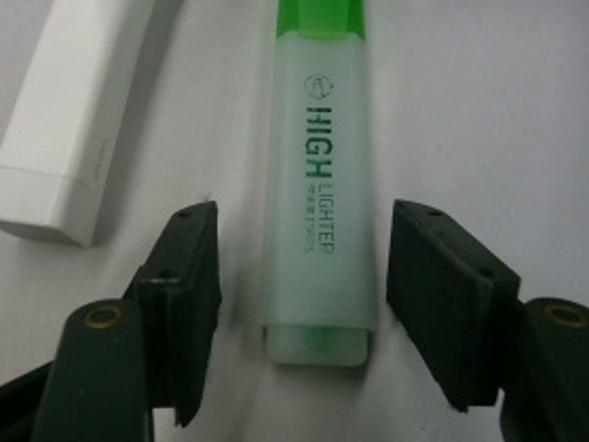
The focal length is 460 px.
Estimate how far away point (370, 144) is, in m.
0.13
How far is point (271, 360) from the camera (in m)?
0.10
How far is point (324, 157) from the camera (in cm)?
10.8
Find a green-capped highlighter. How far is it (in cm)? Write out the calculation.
Position in the image: (319, 231)
Opposite edges: (271, 158), (368, 158)
Size in pixels = 368 - 271 = 97 px
Actual size ≈ 2.3 cm
Depth = focal length · actual size / size in pixels = 460 · 2.3 / 97 = 10.9 cm
